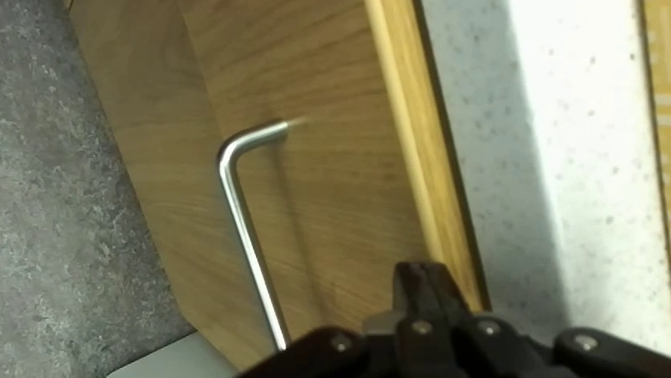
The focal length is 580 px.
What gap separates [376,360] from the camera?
0.404 ft

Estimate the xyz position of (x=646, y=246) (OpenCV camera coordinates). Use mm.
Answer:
(82, 15, 158)

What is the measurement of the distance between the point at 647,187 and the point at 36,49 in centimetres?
91.0

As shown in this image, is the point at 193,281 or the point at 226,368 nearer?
the point at 193,281

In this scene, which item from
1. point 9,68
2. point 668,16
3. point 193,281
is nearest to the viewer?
point 668,16

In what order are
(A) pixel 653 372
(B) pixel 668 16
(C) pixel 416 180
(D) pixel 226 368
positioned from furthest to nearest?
(D) pixel 226 368 > (C) pixel 416 180 > (B) pixel 668 16 > (A) pixel 653 372

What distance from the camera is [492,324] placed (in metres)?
0.127

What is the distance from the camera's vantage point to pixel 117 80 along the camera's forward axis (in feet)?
2.268

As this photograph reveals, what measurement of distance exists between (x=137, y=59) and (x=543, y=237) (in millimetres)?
534

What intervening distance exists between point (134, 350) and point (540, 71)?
938 mm

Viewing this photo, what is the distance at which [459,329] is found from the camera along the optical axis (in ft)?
0.419

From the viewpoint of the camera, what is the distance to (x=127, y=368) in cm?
88.3

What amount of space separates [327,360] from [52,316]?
905 mm

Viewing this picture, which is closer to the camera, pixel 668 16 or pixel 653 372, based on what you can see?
pixel 653 372

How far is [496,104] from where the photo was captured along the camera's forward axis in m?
0.148

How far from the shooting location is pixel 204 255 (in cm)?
60.6

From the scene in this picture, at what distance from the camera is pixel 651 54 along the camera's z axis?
0.151 metres

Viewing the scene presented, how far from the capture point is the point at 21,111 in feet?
2.819

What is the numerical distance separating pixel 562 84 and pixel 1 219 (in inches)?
35.37

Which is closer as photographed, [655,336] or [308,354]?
[308,354]

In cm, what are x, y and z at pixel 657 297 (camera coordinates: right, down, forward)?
(8.7, 3.0, 16.1)

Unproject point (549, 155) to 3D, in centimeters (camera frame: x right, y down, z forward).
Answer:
(5.1, -0.8, 14.2)
